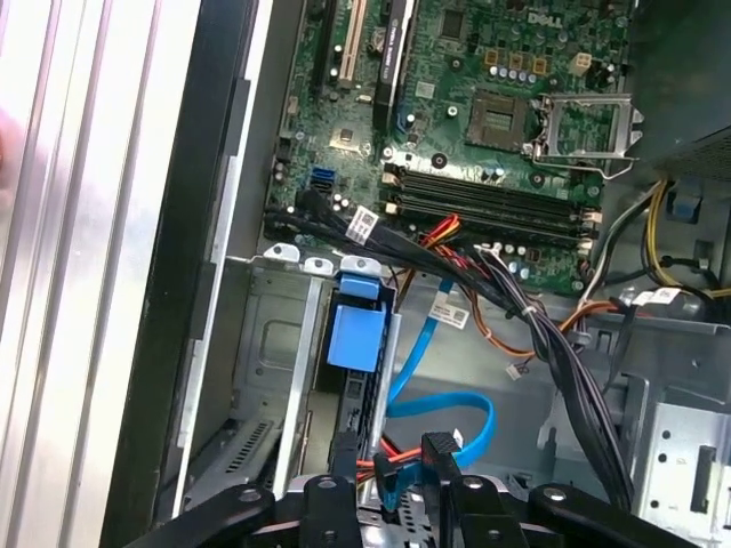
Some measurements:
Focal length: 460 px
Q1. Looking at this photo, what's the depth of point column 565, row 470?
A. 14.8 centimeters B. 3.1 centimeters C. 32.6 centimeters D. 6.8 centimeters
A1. C

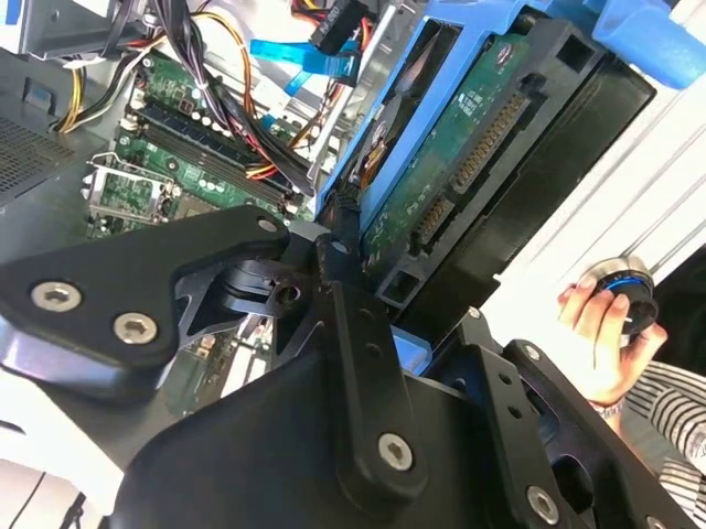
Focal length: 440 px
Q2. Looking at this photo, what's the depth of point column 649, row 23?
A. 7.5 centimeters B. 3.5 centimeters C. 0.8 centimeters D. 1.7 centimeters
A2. A

